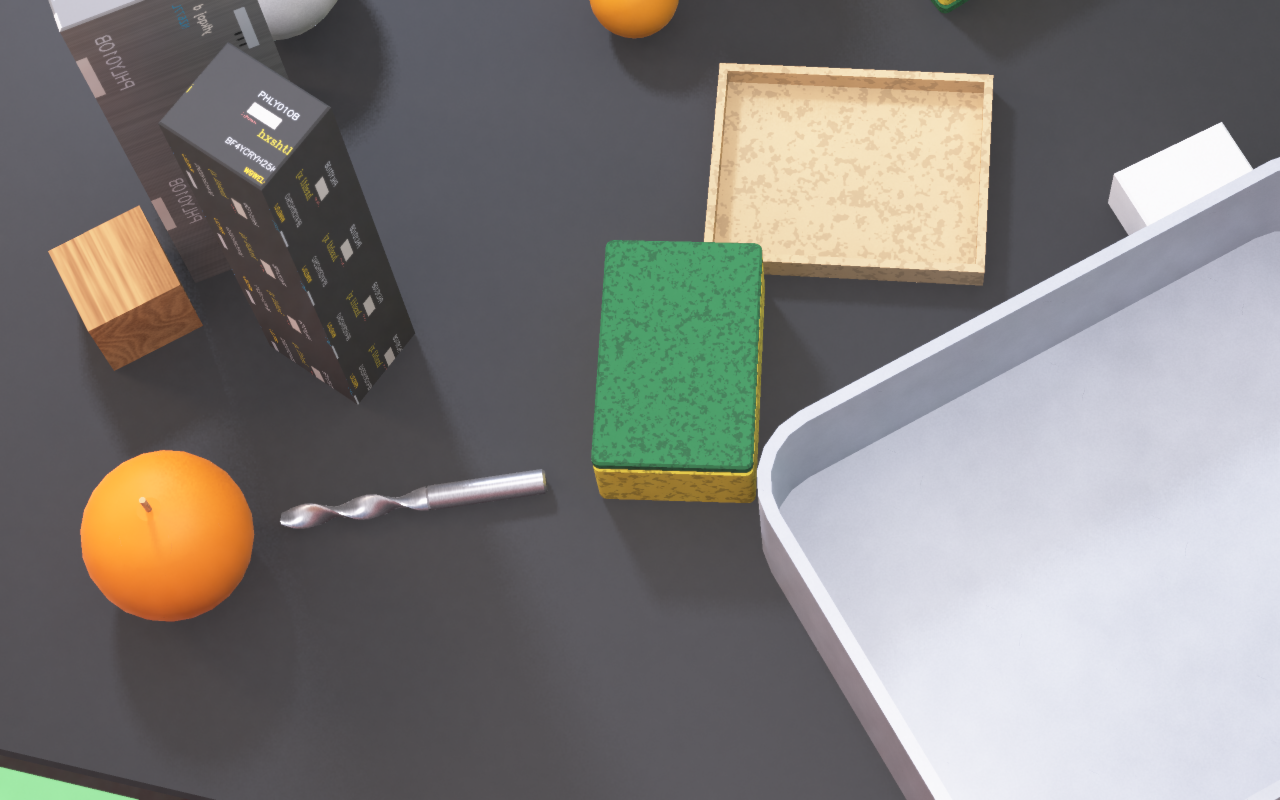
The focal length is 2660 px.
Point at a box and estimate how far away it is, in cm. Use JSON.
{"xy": [290, 220], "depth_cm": 93.9}
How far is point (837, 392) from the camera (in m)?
1.006
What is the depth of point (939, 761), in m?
1.011
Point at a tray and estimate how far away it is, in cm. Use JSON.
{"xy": [853, 171], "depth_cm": 110.8}
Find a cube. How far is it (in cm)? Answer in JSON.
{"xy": [125, 288], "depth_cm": 106.9}
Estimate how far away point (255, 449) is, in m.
1.083
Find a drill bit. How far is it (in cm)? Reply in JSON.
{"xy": [422, 499], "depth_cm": 106.2}
